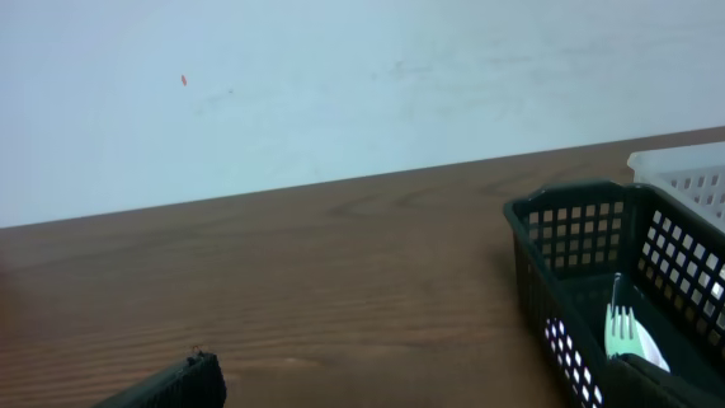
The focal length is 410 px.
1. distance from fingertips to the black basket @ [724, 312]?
Roughly 268 mm.
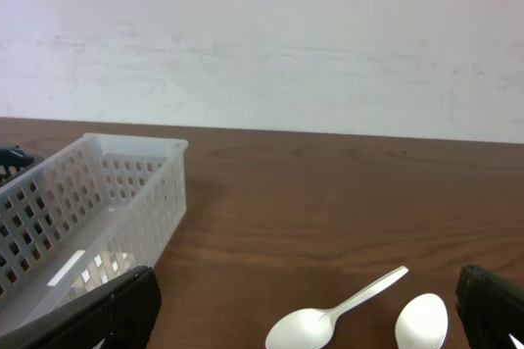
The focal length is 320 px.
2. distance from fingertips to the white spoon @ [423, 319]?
Roughly 223 mm.
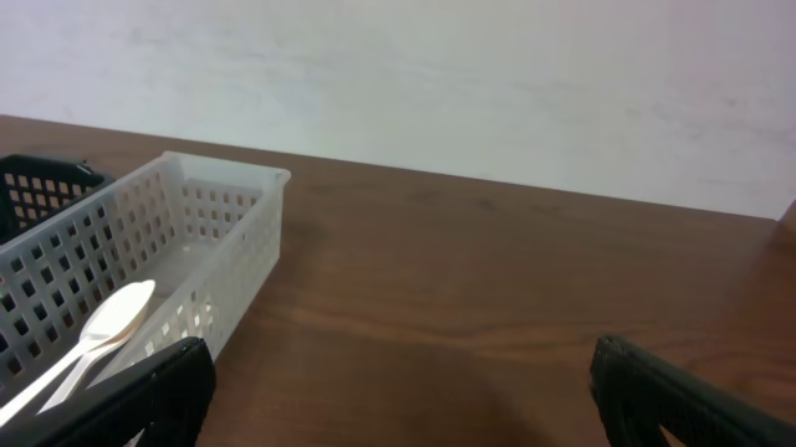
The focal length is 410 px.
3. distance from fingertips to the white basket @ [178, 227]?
Roughly 365 mm.
